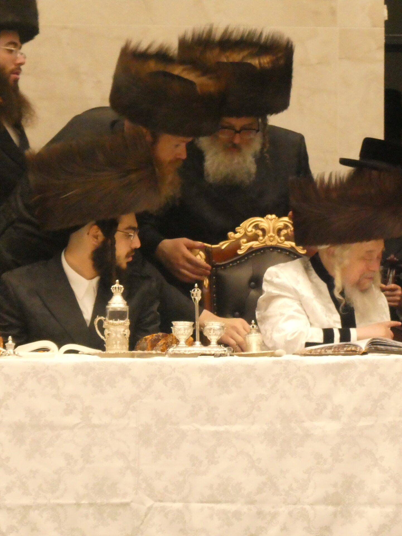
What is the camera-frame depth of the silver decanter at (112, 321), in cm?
1222.0
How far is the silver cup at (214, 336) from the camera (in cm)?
1215.0
